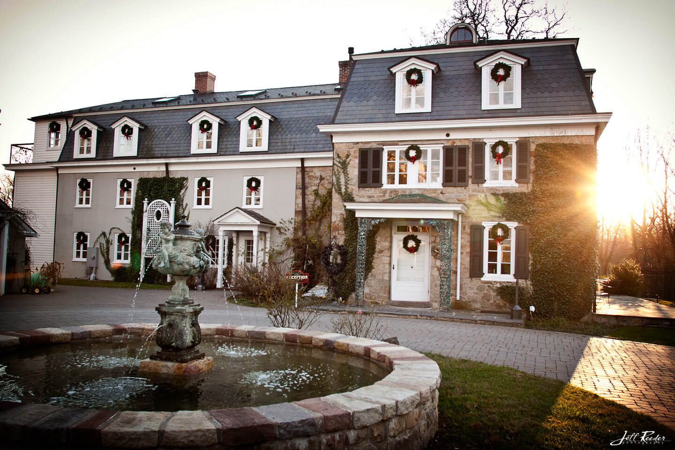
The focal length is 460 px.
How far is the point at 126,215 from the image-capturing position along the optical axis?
2175cm

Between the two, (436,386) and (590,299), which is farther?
(590,299)

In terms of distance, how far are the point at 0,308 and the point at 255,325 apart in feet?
22.6

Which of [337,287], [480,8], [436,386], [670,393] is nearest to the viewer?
[436,386]

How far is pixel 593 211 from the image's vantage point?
1424 centimetres

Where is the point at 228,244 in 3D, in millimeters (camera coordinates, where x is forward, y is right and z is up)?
(19703, -4645, -826)

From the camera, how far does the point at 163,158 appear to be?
2102 centimetres

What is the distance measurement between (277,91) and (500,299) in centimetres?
1446

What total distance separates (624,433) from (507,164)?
1173 cm

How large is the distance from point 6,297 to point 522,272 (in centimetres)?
1612

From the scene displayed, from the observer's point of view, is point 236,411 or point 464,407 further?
point 464,407

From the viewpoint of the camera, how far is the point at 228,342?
6.81 meters

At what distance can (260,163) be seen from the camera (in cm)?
1997

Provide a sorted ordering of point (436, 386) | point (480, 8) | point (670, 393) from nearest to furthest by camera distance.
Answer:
point (436, 386) → point (670, 393) → point (480, 8)

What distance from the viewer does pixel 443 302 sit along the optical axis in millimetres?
14492

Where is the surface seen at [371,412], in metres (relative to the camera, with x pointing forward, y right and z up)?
(3.58, 0.27, -1.44)

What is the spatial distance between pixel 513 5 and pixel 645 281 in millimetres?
15133

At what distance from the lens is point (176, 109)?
22.3 metres

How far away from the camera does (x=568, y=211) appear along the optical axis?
14305 millimetres

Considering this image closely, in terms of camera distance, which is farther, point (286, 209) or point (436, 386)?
point (286, 209)

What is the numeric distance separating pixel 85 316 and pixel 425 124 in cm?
1128

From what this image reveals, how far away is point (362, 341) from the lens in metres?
6.35

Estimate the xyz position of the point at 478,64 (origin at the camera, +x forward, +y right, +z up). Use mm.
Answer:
(15641, 4746, 5393)
